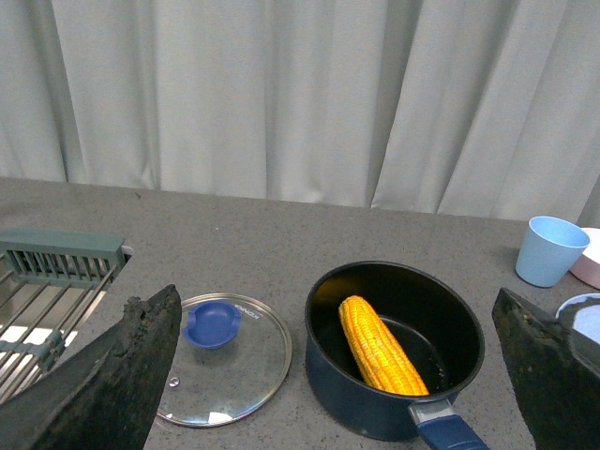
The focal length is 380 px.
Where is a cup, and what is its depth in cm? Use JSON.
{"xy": [555, 243], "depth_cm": 49.8}
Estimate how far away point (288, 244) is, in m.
0.599
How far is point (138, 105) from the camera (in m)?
0.641
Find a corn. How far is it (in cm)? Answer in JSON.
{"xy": [388, 370], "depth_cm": 33.9}
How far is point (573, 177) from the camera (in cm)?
65.0
